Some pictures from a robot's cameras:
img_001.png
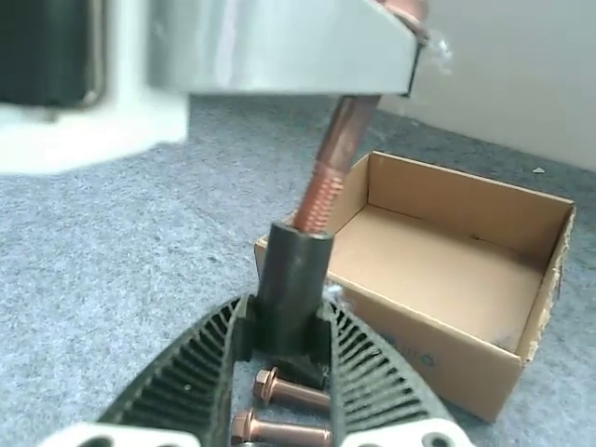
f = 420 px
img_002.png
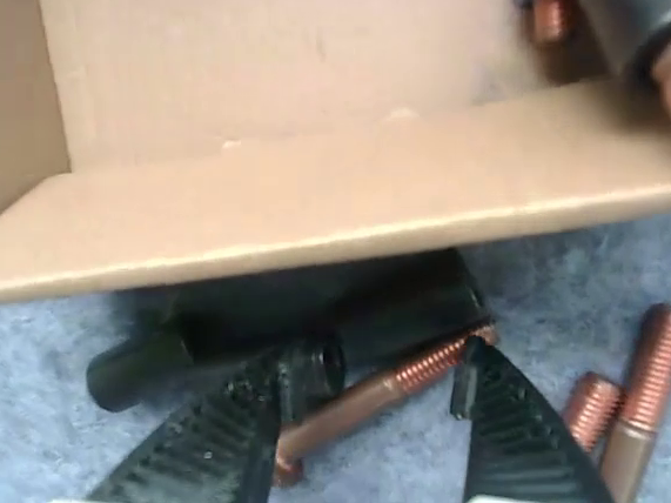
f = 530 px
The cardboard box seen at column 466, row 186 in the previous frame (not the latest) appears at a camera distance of 31.4 centimeters.
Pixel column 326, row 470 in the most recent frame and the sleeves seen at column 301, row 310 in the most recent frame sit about 4.6 centimeters from each other.
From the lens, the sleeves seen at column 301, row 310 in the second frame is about 14.6 centimeters away.
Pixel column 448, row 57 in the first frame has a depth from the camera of 45.8 centimeters.
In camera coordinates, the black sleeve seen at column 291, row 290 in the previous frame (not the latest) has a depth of 10.8 centimeters.
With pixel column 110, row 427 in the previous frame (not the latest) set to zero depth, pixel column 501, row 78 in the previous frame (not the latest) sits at 35.8 centimeters.
